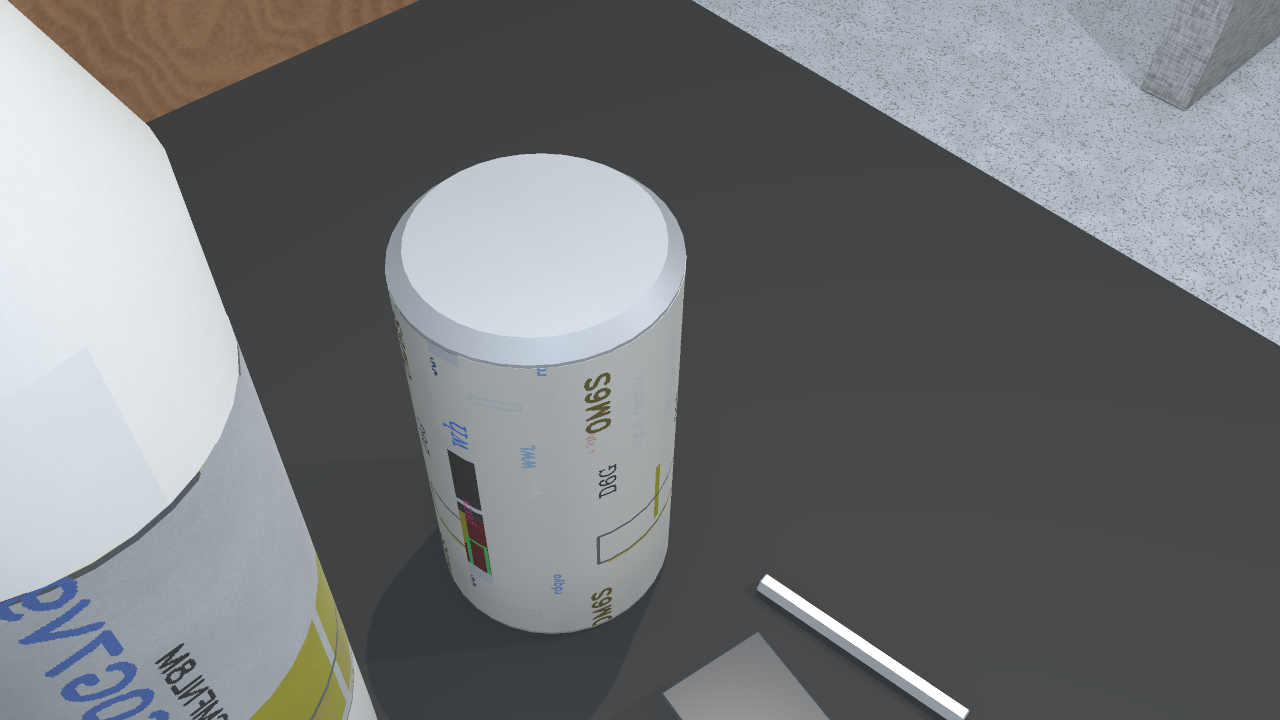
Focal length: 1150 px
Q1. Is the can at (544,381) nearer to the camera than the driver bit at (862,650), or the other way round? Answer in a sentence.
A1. That's the can.

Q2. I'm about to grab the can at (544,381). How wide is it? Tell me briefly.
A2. Close to 0.063 metres.

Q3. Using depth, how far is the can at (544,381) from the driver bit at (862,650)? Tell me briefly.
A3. Approximately 0.135 metres.

